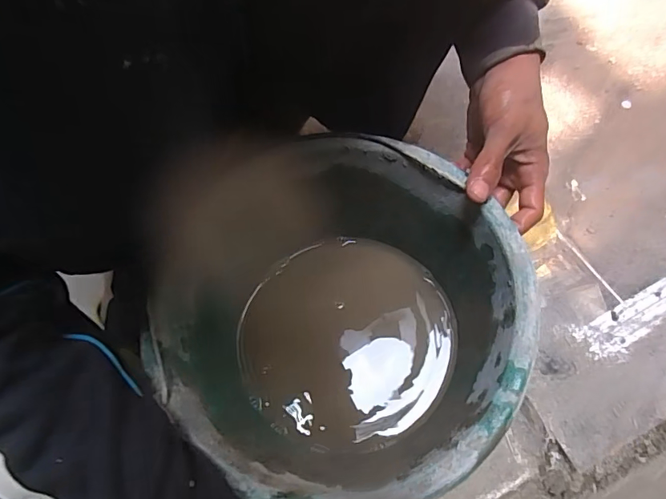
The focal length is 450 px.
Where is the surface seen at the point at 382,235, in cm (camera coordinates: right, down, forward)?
(4.7, -1.3, 41.9)

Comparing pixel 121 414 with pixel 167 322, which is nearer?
pixel 121 414

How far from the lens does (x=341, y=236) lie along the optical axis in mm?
447

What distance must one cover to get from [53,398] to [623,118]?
0.60m

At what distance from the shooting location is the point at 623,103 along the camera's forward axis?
0.52 meters

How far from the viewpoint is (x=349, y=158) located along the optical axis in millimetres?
378

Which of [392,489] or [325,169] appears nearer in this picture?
[392,489]

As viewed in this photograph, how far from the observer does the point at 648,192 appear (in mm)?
476

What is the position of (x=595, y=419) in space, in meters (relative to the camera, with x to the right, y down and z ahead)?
(0.231, 0.150, 0.379)

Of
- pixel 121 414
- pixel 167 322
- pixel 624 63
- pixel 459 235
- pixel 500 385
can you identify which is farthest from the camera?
pixel 624 63

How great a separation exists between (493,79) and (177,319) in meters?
0.29

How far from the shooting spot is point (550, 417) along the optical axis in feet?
1.27

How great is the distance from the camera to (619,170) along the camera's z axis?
1.610 feet

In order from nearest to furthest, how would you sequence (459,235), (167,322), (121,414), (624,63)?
(121,414) < (167,322) < (459,235) < (624,63)

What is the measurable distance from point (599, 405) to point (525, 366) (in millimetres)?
175

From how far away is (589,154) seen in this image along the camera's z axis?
1.655 feet

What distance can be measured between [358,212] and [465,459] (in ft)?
0.75

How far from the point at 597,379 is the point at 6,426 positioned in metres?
0.43

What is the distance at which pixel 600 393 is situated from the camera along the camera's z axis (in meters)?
0.39

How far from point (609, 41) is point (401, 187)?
40.2cm

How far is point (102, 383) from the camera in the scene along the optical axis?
0.24 meters

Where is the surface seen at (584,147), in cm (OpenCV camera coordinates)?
(29.0, -11.7, 50.8)

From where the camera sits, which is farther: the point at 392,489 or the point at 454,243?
the point at 454,243
